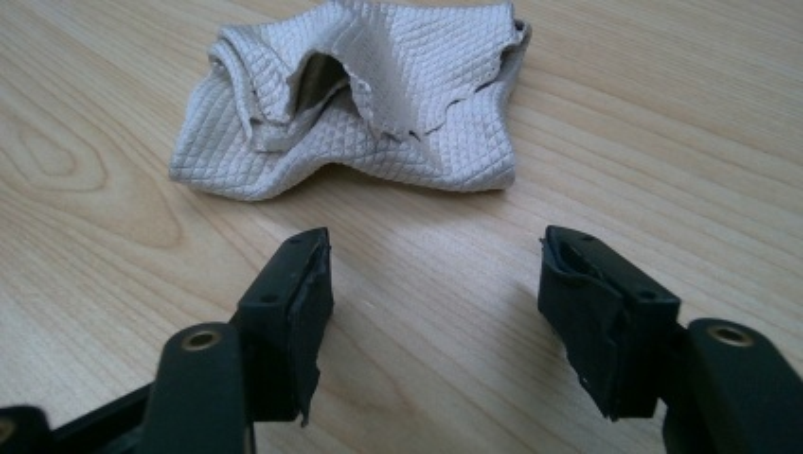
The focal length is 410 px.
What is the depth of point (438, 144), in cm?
12.5
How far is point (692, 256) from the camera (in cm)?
11.4
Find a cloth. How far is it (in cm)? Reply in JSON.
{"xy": [368, 104], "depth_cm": 9.1}
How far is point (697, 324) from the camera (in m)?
0.064
